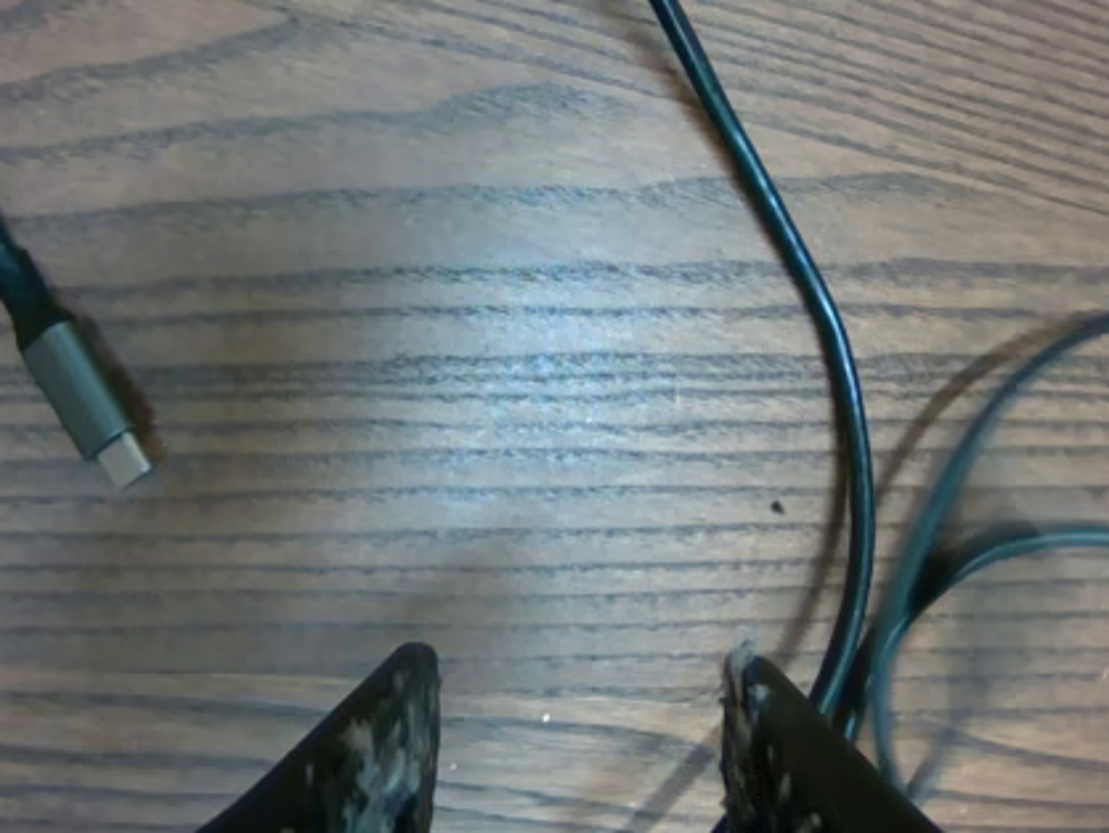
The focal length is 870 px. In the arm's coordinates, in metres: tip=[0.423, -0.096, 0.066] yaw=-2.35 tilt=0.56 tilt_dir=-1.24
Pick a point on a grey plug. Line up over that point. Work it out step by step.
Grey plug: at (91, 409)
Going straight down, the gripper lands at: (485, 580)
Offset right in the image ≈ -0.066 m
Offset up in the image ≈ 0.032 m
Image right, in the arm's axes = (cos(yaw), sin(yaw)) = (cos(-2.35), sin(-2.35)) = (-0.703, -0.711)
Image up, in the arm's axes = (-sin(yaw), cos(yaw)) = (0.711, -0.703)
Move = offset right · image right + offset up · image up = -0.066 · (-0.703, -0.711) + 0.032 · (0.711, -0.703) = (0.069, 0.024) m
Goal = tip + move = (0.423, -0.096) + (0.069, 0.024) = (0.492, -0.072) m
Length of the move = √(0.069² + 0.024²) = 0.073 m
Lined up to begin with (within 0.02 m)? 0.073 ≥ 0.02, so no
